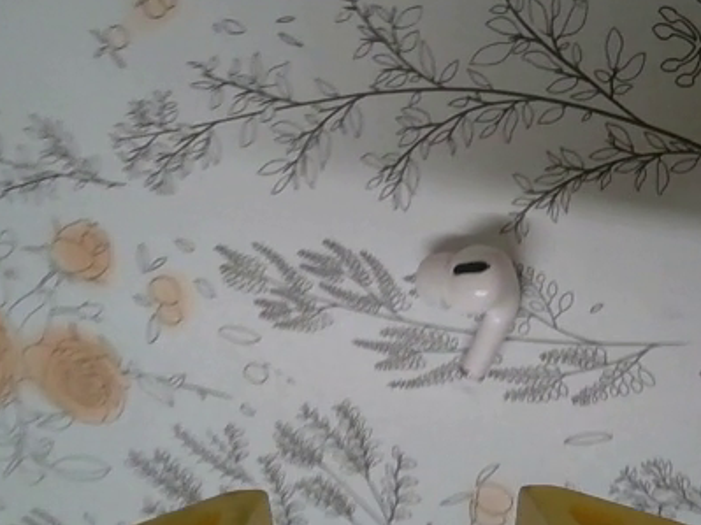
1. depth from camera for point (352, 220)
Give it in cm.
16.2
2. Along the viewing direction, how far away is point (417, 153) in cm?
15.3
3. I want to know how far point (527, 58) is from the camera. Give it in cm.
14.0
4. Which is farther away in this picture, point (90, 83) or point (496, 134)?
point (90, 83)
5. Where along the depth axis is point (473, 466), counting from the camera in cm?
17.2
